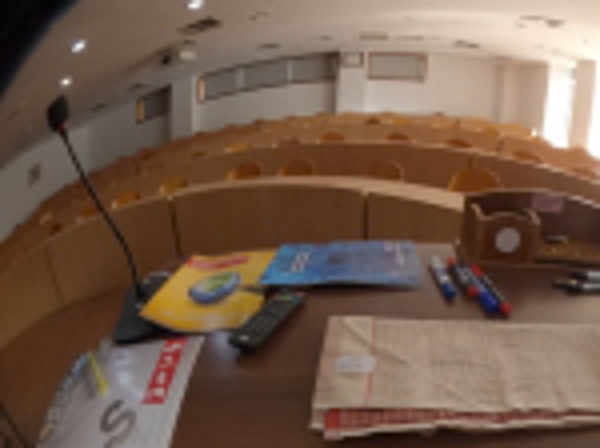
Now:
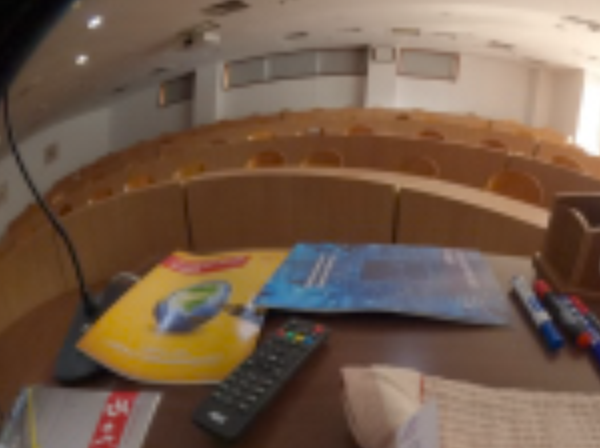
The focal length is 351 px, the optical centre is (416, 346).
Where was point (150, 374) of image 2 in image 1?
[193, 327]
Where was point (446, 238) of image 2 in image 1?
[409, 234]
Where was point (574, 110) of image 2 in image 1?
[540, 103]
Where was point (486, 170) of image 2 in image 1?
[449, 169]
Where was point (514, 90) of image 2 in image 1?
[480, 86]
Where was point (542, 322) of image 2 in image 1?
[443, 282]
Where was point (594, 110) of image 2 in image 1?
[559, 101]
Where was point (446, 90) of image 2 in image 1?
[414, 90]
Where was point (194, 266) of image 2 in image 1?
[208, 263]
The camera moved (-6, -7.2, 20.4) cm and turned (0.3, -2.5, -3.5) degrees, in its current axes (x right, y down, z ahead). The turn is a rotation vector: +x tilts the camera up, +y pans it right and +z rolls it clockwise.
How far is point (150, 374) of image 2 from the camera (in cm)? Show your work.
In image 1: (193, 327)
Lens distortion: too large to triangulate
Depth ≈ 25.7 cm
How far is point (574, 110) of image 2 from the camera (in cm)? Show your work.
In image 1: (540, 103)
Lens distortion: too large to triangulate
Depth ≈ 487.3 cm
